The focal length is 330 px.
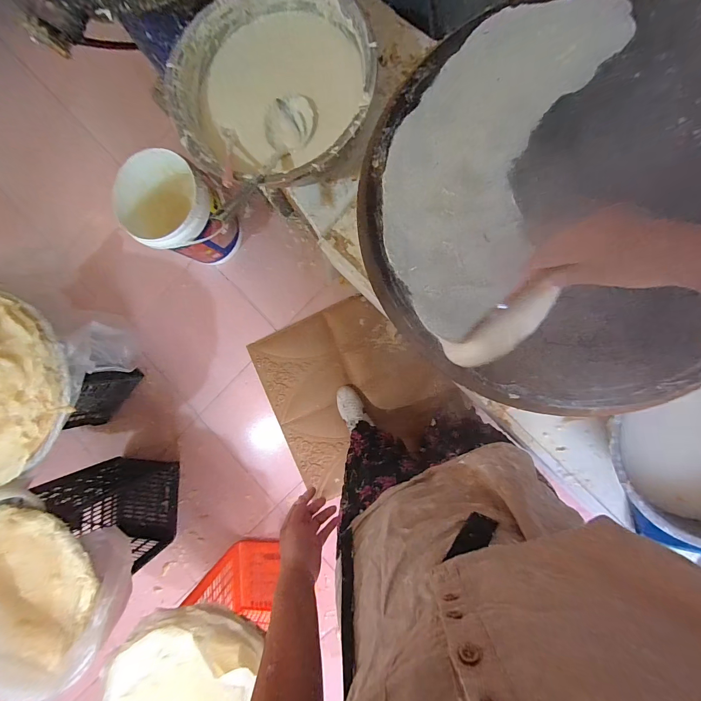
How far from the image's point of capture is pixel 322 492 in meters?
1.31

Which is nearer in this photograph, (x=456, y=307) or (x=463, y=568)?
(x=463, y=568)

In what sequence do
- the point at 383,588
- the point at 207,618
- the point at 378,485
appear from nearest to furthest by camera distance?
1. the point at 383,588
2. the point at 378,485
3. the point at 207,618

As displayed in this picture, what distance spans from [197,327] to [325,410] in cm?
92.7

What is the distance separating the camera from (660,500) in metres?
0.67

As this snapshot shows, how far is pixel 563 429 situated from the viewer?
26.87 inches

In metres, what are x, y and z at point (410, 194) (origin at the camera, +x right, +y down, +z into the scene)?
(0.080, -0.208, 0.443)

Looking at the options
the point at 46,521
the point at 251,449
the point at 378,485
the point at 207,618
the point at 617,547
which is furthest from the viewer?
the point at 251,449

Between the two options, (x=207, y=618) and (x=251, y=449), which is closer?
(x=207, y=618)

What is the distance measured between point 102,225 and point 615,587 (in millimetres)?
2262

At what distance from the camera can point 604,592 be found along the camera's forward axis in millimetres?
232

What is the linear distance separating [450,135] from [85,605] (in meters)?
1.34

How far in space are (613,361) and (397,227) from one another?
318 millimetres

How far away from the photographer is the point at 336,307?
50.44 inches

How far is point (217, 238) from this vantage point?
4.076 ft

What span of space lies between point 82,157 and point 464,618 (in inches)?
92.92

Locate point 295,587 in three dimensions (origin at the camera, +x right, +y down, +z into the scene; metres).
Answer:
(-0.077, 0.329, 0.461)

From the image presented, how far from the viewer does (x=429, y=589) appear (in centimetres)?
32.2

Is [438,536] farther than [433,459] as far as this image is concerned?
No

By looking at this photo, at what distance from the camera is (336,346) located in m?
1.35

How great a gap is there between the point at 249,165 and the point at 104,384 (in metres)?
1.23

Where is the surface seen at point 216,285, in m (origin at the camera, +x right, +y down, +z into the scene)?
(-0.582, -0.282, 1.444)

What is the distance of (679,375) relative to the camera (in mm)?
396
